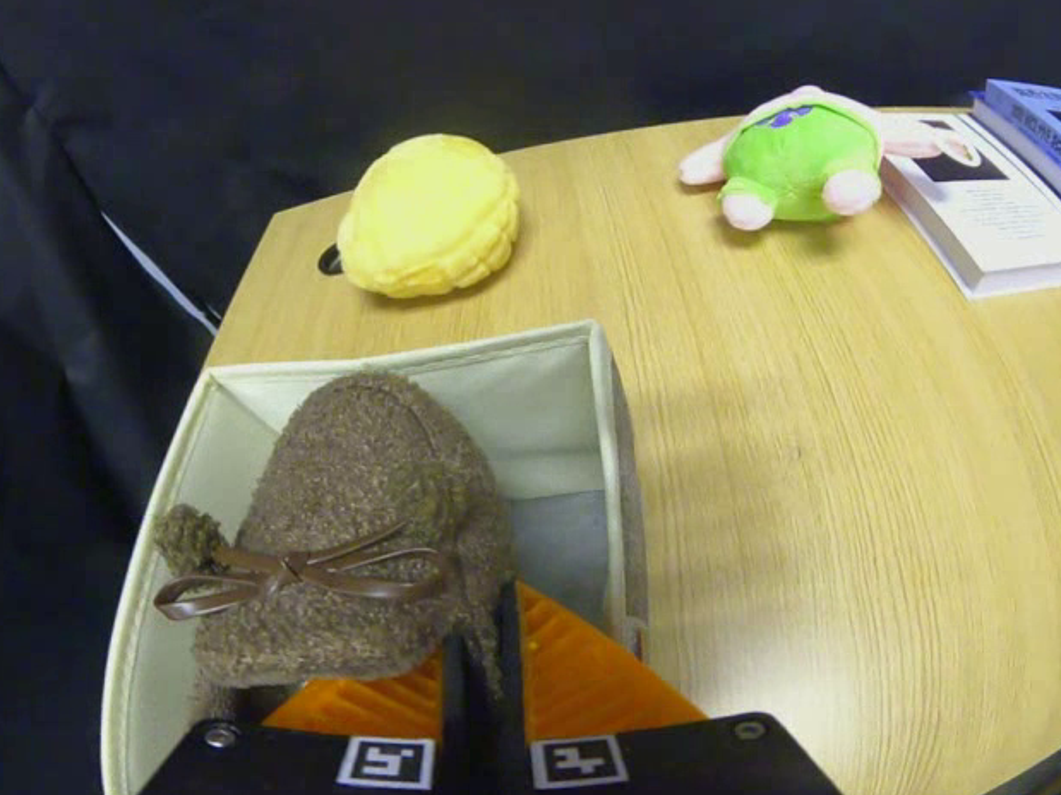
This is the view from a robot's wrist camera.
If the rule is 'grab the dark brown bow unless it is farther from the camera than the yellow plush ball', should the dark brown bow be grabbed? Answer in JSON.
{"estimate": "yes"}
Is the right half of the image free of the dark brown bow? Answer in JSON.
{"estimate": "yes"}
A robot must accept the correct claim about distance to the camera. Which does it accept: the yellow plush ball is nearer or the dark brown bow is nearer? Answer in JSON.
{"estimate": "the dark brown bow is nearer"}
If objects in the photo were listed from top to bottom, which of the yellow plush ball or the dark brown bow would come later? Answer in JSON.
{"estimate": "the dark brown bow"}
Pulling the dark brown bow toward the side edge of the photo it's closest to: right or left? Answer in JSON.
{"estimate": "left"}
When a scanner sweeps this picture from top to bottom, does it reach the yellow plush ball earlier than the dark brown bow? Answer in JSON.
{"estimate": "yes"}
